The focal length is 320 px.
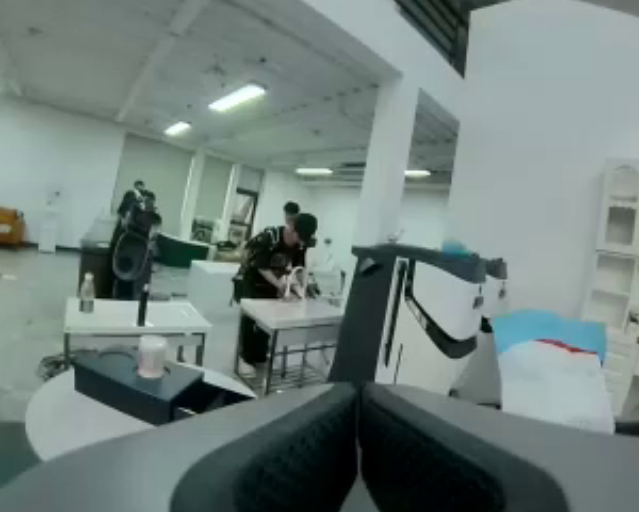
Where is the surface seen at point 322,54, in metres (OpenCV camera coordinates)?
(-0.005, -1.866, 2.681)

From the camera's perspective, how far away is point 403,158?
240.9cm

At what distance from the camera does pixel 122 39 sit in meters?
2.656

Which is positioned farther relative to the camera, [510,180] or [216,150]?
[216,150]

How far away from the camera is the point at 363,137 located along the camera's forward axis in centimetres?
501.6

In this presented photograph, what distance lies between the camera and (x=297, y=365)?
2776mm

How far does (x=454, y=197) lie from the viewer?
9.417 ft

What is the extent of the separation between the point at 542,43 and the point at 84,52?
16.103 ft

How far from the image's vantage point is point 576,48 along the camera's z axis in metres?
2.020

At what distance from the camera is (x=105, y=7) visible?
83.02 inches

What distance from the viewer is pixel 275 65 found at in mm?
3027

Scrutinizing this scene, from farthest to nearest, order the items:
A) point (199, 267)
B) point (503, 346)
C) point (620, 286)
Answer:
point (199, 267)
point (620, 286)
point (503, 346)

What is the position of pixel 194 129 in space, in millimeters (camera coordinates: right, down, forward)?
(-2357, -2313, 5627)

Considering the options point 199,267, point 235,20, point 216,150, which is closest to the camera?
point 235,20

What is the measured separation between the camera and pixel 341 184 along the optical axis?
7.243 metres

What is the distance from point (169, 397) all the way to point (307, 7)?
6.814 ft

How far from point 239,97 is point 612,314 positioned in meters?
3.869

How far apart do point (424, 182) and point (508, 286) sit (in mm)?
3841

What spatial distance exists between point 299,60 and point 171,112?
10.416 feet

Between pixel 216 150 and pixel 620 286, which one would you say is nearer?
pixel 620 286

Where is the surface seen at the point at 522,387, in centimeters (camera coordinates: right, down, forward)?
(9.6, 6.5, 13.3)

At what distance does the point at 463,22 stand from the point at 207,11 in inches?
108.98

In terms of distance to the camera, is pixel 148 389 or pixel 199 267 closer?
pixel 148 389
